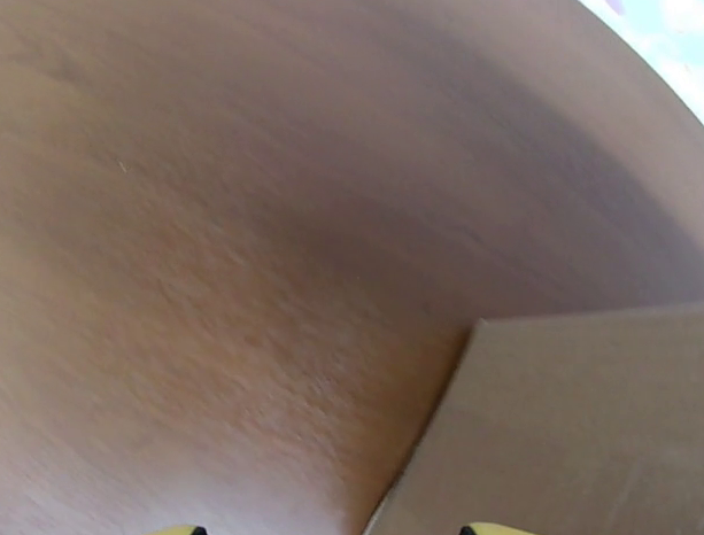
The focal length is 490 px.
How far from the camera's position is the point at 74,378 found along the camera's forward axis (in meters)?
0.17

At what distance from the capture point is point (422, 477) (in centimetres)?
19.2

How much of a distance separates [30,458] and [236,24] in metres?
0.23

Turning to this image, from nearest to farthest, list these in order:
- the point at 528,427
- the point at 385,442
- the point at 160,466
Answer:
the point at 528,427
the point at 160,466
the point at 385,442

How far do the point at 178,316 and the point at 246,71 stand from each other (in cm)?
12.0

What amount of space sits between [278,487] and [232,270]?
95 mm

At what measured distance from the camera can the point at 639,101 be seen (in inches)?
12.12

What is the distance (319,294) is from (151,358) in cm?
7.7

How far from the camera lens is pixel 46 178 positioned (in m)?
0.18

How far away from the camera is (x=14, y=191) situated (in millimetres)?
177

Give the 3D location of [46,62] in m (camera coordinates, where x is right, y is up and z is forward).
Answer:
(-0.153, 0.108, 0.190)

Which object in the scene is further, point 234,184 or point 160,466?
point 234,184

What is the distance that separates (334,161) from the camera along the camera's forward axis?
0.731 ft

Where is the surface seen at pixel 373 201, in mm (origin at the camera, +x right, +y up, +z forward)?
(10, 31, 225)

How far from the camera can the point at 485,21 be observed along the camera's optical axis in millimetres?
271

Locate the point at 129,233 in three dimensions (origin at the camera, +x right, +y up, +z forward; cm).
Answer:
(-9.4, 1.6, 19.1)

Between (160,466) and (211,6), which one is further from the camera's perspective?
(211,6)

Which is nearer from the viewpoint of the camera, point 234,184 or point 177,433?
point 177,433

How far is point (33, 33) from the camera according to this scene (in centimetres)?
18.9

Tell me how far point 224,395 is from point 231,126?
4.69 inches

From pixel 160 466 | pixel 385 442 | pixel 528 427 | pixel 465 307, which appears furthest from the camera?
pixel 465 307

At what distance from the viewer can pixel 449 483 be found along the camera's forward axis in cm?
17.4

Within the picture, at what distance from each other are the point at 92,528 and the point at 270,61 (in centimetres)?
23.4
